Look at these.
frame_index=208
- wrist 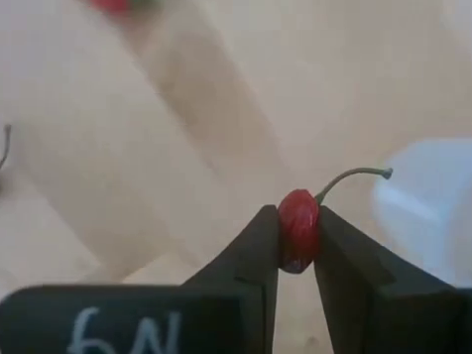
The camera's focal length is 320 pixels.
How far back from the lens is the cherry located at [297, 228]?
Approximately 9.2 cm.

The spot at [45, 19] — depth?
Close to 18.2 cm.

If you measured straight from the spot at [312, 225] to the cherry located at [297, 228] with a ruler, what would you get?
Estimated: 0.5 cm.

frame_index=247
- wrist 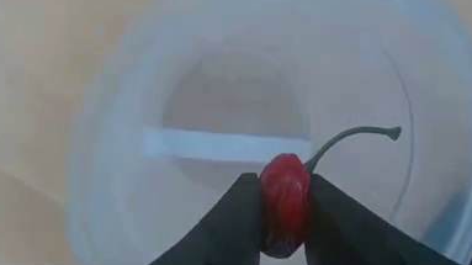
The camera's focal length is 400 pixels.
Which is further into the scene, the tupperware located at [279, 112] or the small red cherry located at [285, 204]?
Probably the tupperware.

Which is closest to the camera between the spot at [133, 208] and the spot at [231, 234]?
It looks like the spot at [231, 234] is nearer.

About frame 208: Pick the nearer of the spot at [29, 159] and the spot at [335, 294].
The spot at [335, 294] sits closer.

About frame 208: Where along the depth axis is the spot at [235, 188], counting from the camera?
21.4 cm or so.

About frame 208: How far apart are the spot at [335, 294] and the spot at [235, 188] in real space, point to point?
It comes to 14.0 cm.

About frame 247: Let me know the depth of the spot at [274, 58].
It's 16.3 cm away.

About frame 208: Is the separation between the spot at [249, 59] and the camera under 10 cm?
No.

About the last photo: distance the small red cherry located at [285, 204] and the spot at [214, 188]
About 8.0 cm, straight-line.

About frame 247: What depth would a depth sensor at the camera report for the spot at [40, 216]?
Roughly 16.1 cm from the viewpoint.

